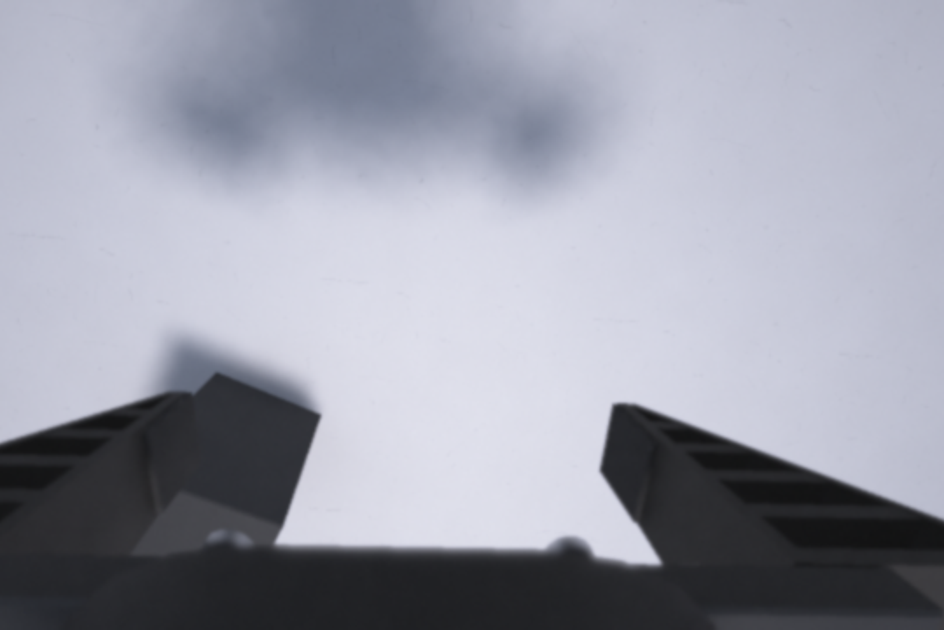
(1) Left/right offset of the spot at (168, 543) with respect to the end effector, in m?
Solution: 0.097 m to the left.
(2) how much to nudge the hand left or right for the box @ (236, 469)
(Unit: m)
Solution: 0.075 m to the left.
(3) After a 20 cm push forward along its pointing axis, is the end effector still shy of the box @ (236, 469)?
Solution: Nope.
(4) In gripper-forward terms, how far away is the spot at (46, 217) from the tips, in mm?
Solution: 132 mm.
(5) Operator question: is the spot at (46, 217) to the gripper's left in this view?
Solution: Yep.
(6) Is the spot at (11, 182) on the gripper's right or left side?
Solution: Left.
